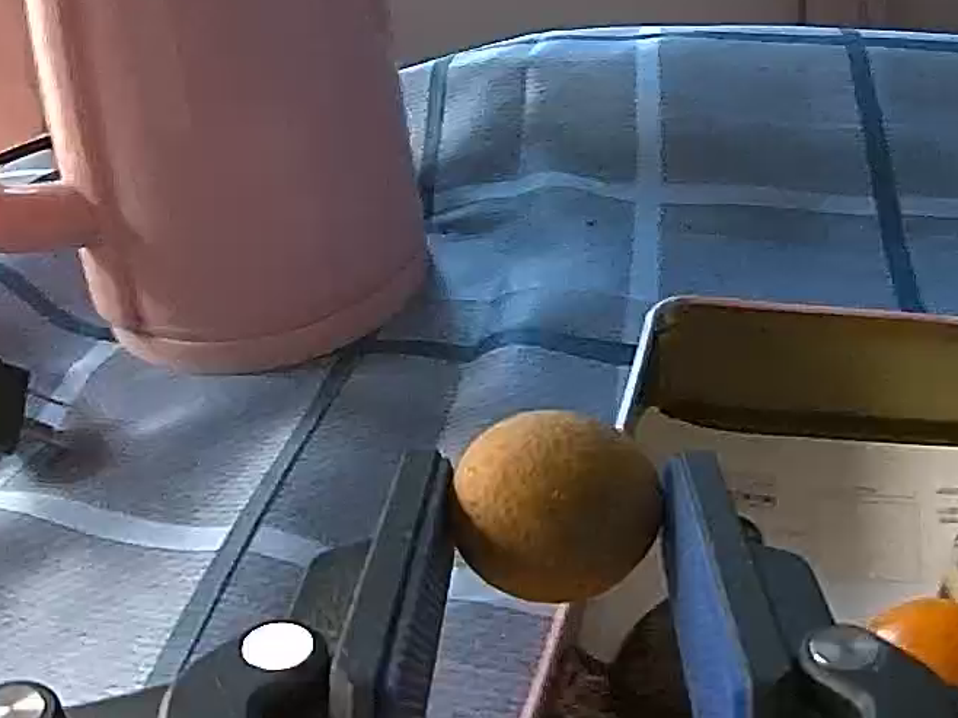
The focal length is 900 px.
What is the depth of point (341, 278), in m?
0.314
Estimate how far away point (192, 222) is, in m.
0.284
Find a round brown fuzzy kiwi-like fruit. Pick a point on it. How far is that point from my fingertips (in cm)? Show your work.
Where the fingertips would meet: at (546, 478), depth ≈ 13.1 cm
Round brown fuzzy kiwi-like fruit: at (552, 500), depth ≈ 10.5 cm
Forward = object depth - fingertip depth = 10.5 - 13.1 = -2.6 cm
Right of the fingertips ≈ 0.1 cm
Down from the fingertips ≈ -0.4 cm
Straight-line distance = sqrt(forward^2 + right^2 + down^2) = sqrt((-2.6)^2 + 0.1^2 + (-0.4)^2) = 2.6 cm
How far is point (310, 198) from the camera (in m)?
0.301
